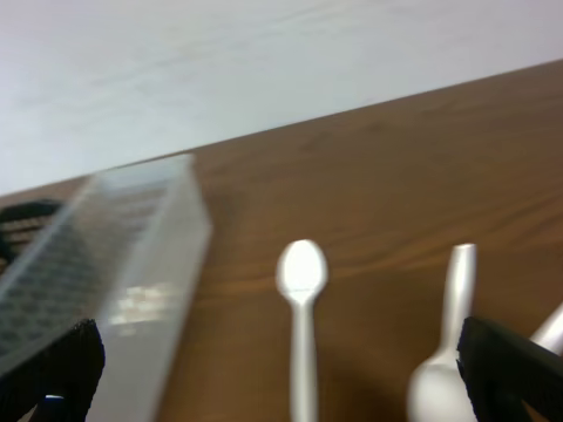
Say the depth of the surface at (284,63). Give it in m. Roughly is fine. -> It's 0.54 m away.
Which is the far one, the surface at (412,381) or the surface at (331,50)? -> It would be the surface at (331,50).
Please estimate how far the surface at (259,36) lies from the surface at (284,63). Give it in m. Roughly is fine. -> Around 0.05 m.
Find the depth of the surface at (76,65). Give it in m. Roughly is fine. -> I'd estimate 0.55 m.
